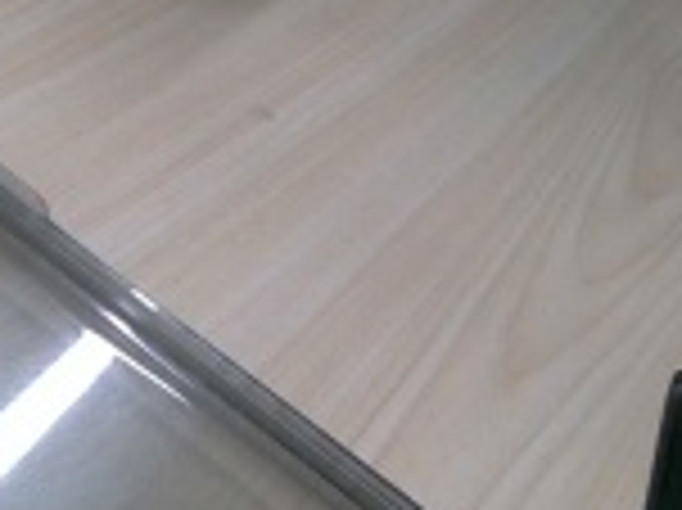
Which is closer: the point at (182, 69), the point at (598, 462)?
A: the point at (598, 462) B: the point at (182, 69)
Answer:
A: the point at (598, 462)
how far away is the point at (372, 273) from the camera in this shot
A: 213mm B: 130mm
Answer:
A: 213mm
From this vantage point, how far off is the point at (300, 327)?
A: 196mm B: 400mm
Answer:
A: 196mm
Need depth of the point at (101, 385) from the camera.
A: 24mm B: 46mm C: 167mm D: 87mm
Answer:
C: 167mm
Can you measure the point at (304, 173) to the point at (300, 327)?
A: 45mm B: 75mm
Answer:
A: 45mm
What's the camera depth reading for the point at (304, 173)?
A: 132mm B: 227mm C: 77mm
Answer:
B: 227mm
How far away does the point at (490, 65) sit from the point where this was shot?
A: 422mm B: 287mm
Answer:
B: 287mm
